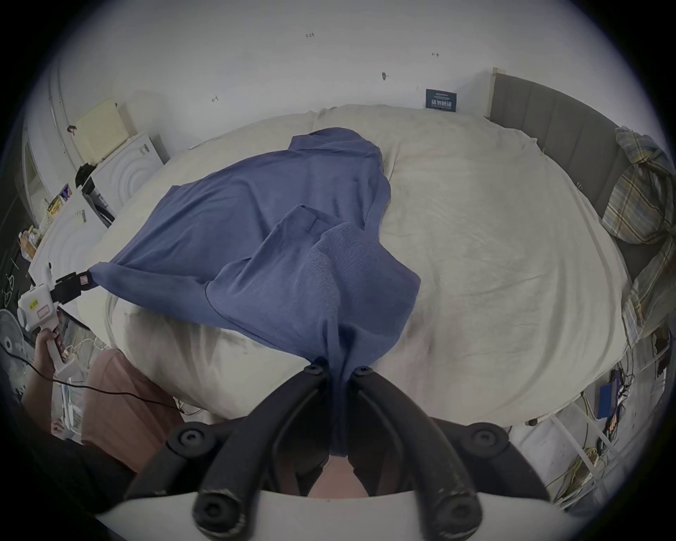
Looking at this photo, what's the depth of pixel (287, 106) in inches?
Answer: Roughly 33.1 inches.
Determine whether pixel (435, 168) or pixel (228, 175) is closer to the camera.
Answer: Pixel (435, 168).
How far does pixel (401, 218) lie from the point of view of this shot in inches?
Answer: Roughly 10.7 inches.
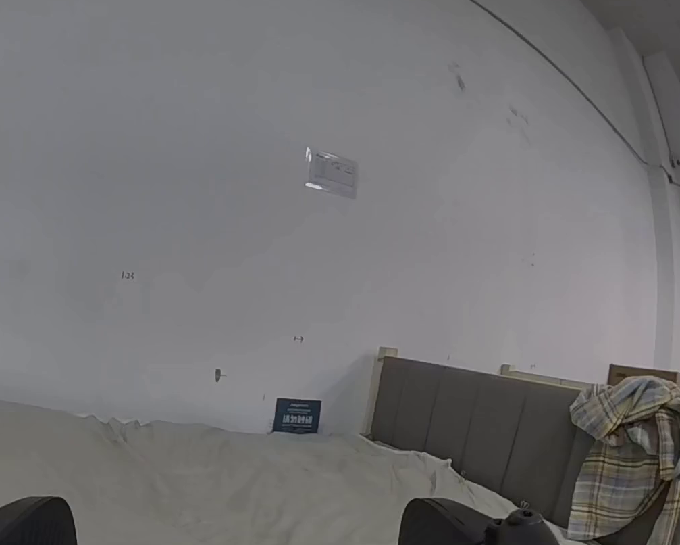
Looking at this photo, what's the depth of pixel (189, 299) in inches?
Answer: Roughly 45.4 inches.
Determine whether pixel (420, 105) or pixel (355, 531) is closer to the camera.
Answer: Pixel (355, 531).
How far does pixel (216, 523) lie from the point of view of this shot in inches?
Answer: Roughly 19.9 inches.
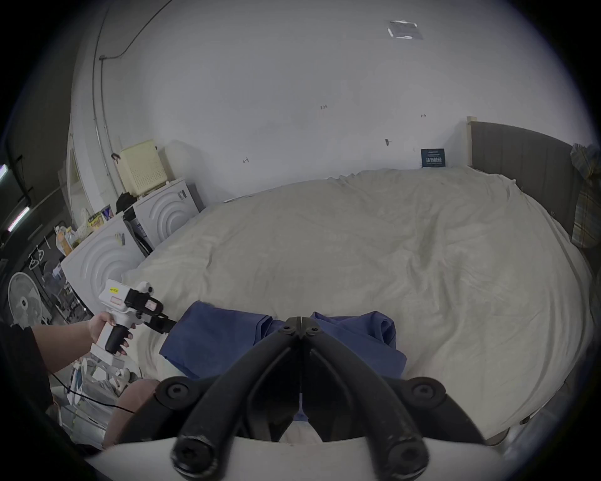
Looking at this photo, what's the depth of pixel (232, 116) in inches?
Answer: Roughly 39.9 inches.
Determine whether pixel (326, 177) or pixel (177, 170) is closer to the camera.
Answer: Pixel (326, 177).
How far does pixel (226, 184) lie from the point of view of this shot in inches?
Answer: Roughly 53.2 inches.
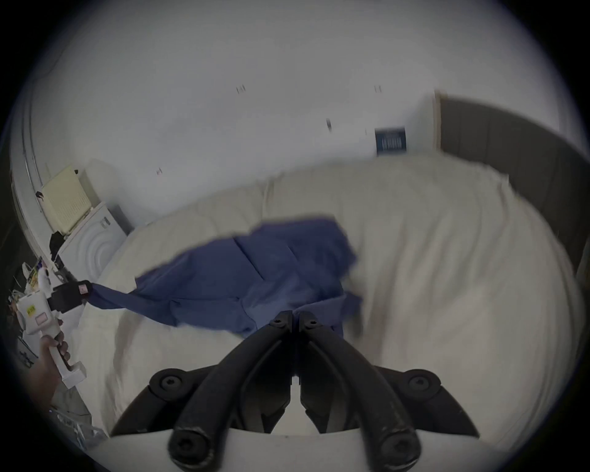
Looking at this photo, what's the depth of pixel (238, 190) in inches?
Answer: Roughly 27.5 inches.
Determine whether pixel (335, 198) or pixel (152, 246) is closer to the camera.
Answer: Pixel (335, 198).
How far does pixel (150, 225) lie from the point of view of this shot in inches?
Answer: Roughly 31.4 inches.
